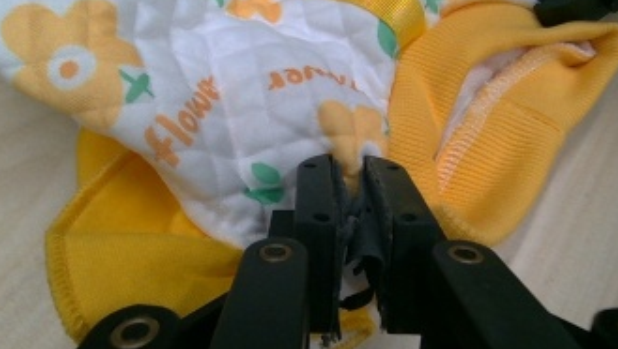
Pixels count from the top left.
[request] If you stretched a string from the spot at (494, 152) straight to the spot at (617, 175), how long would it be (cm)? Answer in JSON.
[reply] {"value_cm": 6.1}
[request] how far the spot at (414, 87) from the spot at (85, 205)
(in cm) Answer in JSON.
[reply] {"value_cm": 9.6}
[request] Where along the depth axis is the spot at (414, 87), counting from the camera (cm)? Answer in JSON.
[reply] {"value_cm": 12.6}
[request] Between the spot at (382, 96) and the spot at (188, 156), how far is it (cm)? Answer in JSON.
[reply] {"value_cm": 5.9}
